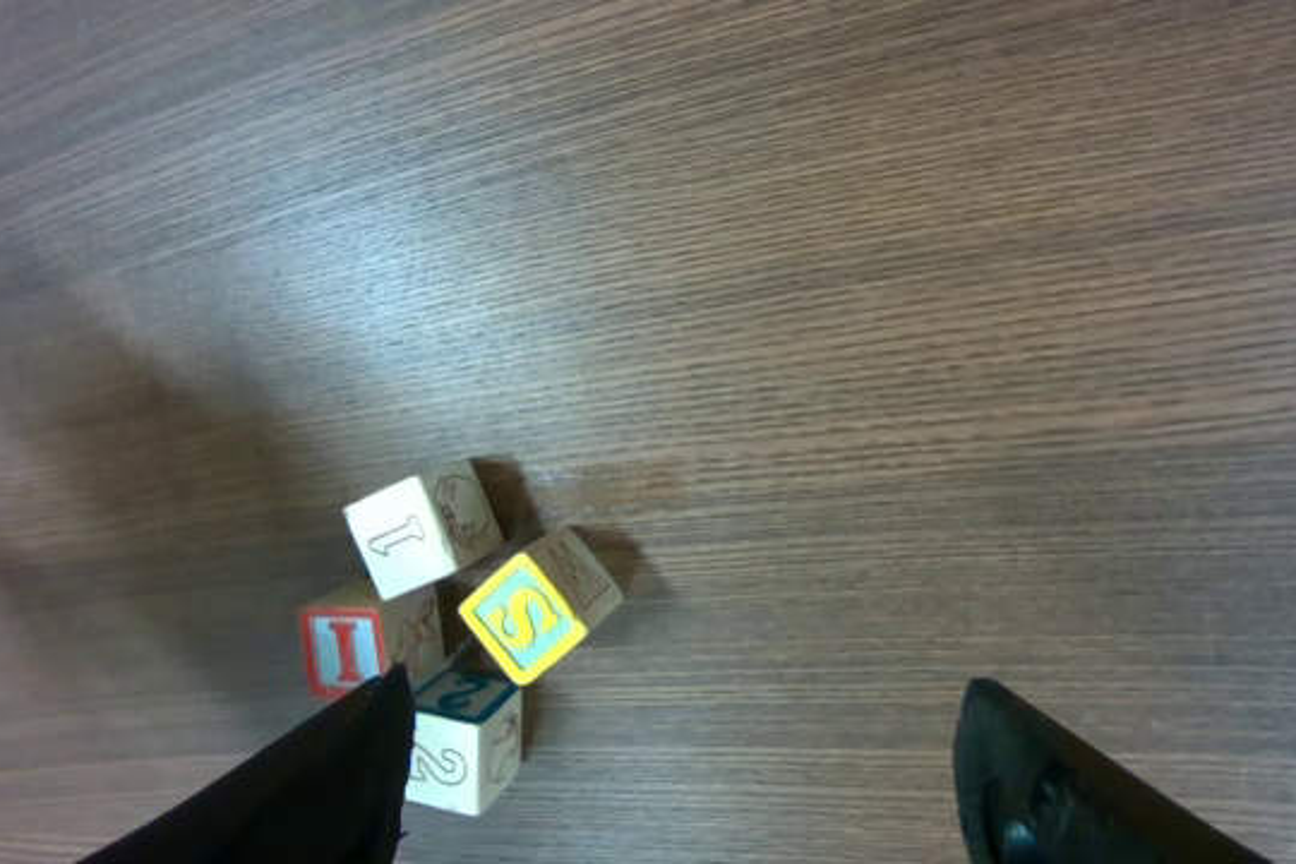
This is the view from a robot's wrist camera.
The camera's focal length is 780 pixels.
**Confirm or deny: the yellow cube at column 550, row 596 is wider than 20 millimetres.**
yes

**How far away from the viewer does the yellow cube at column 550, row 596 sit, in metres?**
0.21

